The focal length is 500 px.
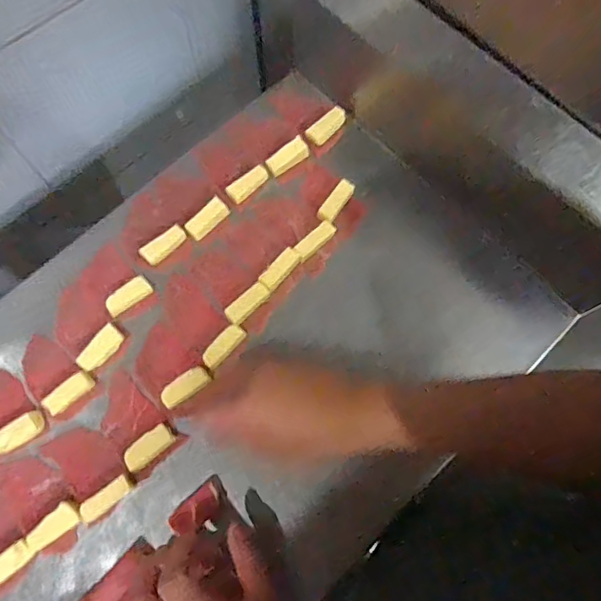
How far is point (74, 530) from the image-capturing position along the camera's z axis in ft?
1.494

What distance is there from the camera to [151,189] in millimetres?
555

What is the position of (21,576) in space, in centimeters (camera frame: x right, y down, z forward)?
(-24.5, 24.2, 44.2)

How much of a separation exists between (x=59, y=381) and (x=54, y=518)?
5.02 inches

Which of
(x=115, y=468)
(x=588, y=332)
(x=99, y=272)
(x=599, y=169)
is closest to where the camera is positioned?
(x=599, y=169)

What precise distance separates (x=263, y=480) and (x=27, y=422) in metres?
0.232

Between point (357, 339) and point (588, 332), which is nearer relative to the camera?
point (357, 339)

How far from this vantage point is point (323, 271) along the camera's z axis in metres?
0.533

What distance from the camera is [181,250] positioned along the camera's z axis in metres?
0.535

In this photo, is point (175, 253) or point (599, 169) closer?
point (599, 169)

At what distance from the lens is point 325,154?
569 millimetres

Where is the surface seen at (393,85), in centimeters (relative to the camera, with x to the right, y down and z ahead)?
(9.4, -21.6, 50.6)

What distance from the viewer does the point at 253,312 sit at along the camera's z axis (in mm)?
513

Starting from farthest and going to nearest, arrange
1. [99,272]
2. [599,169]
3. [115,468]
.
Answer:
1. [99,272]
2. [115,468]
3. [599,169]

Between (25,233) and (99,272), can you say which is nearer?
(99,272)

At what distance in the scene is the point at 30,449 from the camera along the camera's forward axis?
0.473m

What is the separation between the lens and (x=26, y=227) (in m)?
0.853

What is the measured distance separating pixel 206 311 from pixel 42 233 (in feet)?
1.670

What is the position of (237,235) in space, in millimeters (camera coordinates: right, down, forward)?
(-68, -70, 542)

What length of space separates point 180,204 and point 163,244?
53 mm

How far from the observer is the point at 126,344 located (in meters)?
0.507

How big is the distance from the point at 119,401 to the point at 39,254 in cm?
51.2

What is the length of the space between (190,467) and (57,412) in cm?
13.6
